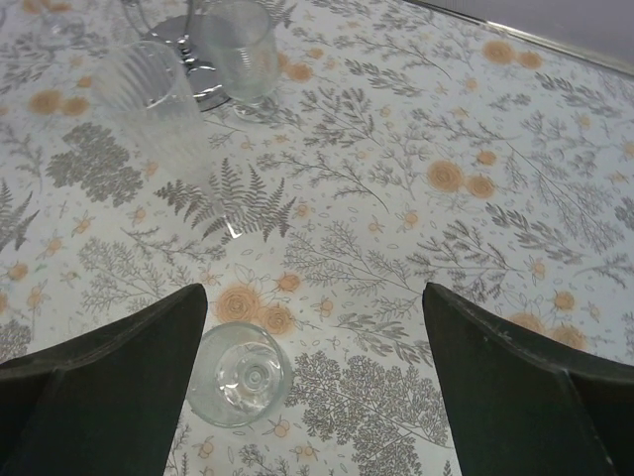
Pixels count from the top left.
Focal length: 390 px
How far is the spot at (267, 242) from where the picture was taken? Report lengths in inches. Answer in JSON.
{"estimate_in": 16.1}
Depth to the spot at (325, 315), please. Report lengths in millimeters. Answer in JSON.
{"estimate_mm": 382}
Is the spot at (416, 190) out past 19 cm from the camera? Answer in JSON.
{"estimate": true}
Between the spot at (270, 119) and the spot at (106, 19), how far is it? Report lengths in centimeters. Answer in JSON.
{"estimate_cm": 29.1}
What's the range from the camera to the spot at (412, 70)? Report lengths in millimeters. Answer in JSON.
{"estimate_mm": 487}
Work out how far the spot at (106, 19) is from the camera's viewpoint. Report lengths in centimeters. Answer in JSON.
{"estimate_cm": 52.9}
